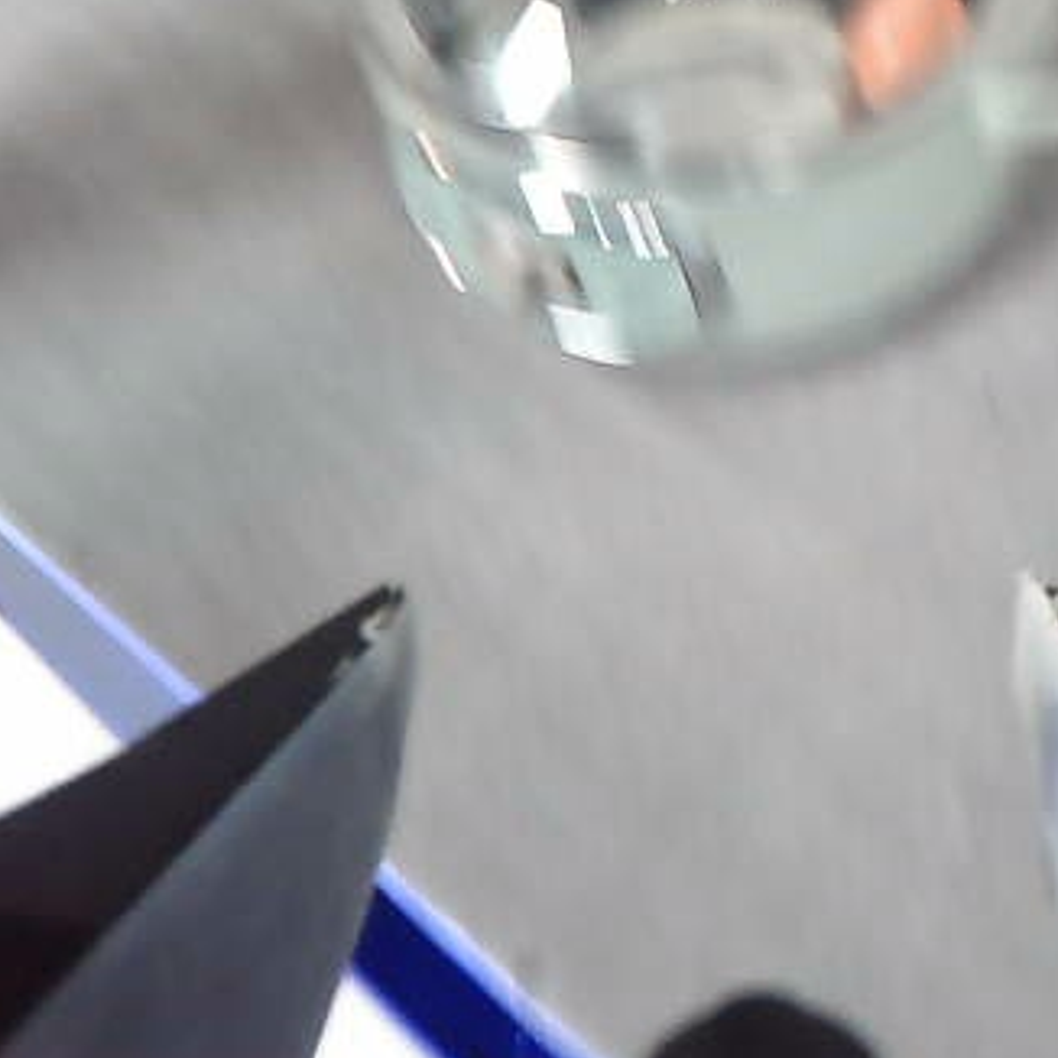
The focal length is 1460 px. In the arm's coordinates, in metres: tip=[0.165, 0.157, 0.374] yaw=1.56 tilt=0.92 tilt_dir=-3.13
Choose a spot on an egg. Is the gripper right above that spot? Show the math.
Egg: at (903, 34)
Where the gripper would land: (767, 1013)
Gap right in the image ≈ 0.050 m
Gap up in the image ≈ 0.321 m
Image right, in the arm's axes = (cos(yaw), sin(yaw)) = (cos(1.56), sin(1.56)) = (0.011, 1.000)
Image up, in the arm's axes = (-sin(yaw), cos(yaw)) = (-1.000, 0.011)
Move = gap right × image right + gap up × image up = 0.050 × (0.011, 1.000) + 0.321 × (-1.000, 0.011) = (-0.320, 0.054) m
New position = tip + move = (0.165, 0.157) + (-0.320, 0.054) = (-0.155, 0.211) m
Length of the move = √((-0.320)² + 0.054²) = 0.325 m
Lined up (within 0.02 m)? 0.325 ≥ 0.02, so no
